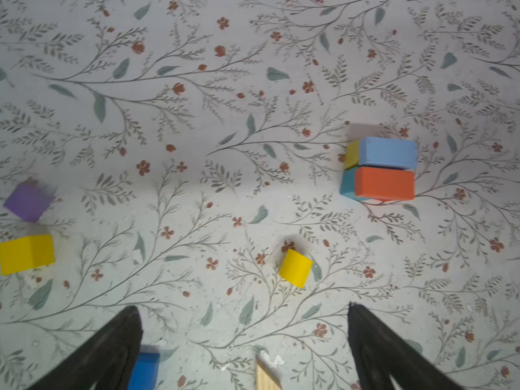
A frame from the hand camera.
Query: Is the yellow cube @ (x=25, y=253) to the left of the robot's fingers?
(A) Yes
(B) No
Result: A
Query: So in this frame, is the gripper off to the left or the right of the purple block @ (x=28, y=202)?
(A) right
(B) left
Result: A
